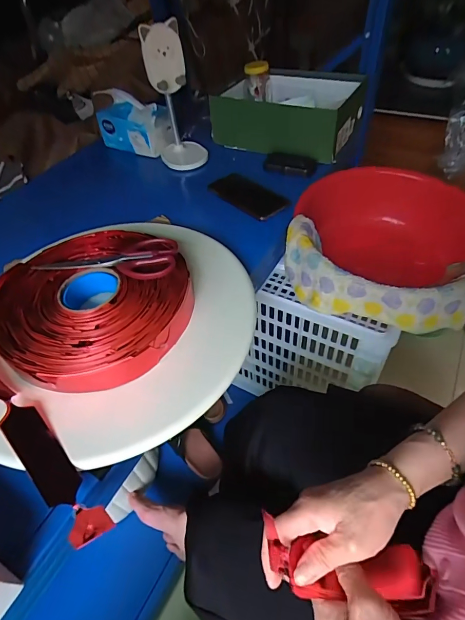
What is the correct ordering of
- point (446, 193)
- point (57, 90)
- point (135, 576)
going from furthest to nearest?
point (57, 90)
point (135, 576)
point (446, 193)

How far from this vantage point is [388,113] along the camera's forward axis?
1305 millimetres

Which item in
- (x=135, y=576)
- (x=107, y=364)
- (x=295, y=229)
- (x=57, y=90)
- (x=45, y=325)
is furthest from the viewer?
(x=57, y=90)

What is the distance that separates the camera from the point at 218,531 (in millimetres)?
448

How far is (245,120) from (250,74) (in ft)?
0.600

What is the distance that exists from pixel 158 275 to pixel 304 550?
33.6cm

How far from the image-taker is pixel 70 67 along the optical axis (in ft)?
4.051

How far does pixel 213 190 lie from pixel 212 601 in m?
0.658

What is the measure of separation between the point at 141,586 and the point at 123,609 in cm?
5.0

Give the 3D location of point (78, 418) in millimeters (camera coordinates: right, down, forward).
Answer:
(-168, 118, 393)

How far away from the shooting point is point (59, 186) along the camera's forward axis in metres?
1.061

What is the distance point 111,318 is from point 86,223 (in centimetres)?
59.8

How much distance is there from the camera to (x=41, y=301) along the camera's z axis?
46.4 cm

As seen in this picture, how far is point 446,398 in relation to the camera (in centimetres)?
122.6

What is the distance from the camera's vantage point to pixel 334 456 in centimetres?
47.7

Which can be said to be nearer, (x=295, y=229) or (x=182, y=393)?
(x=182, y=393)

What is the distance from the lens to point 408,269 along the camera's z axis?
0.686m

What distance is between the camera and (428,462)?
0.302 meters

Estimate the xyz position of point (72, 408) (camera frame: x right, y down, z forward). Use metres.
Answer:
(-0.179, 0.110, 0.401)

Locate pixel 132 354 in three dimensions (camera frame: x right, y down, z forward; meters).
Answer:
(-0.111, 0.049, 0.399)

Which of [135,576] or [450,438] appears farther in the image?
[135,576]

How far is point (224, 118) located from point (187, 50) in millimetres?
645

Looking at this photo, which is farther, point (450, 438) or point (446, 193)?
point (446, 193)
